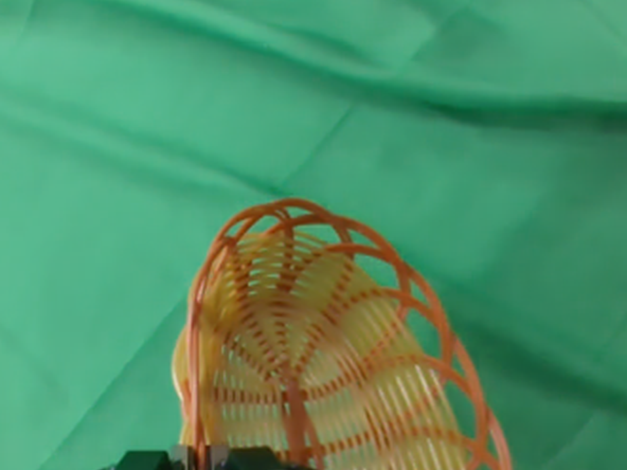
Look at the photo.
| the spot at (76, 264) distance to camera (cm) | 46.1 |
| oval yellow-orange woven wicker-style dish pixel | (330, 357) |
